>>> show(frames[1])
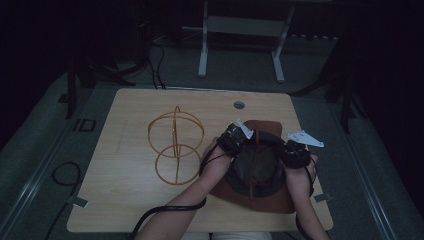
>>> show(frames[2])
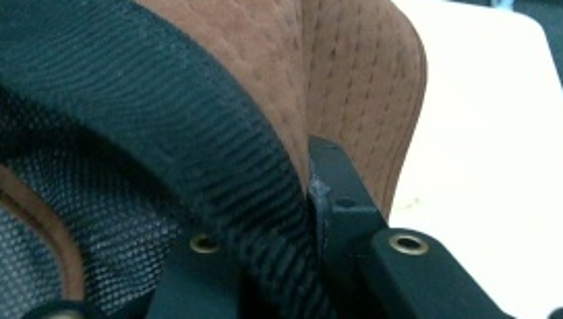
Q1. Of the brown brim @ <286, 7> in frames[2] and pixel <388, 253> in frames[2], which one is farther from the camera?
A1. the brown brim @ <286, 7> in frames[2]

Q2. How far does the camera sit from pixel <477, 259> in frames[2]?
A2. 260mm

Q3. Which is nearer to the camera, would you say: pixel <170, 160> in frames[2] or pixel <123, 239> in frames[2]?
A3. pixel <170, 160> in frames[2]

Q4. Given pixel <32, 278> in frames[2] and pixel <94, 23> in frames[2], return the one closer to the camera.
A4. pixel <94, 23> in frames[2]

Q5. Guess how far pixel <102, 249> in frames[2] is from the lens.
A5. 121mm

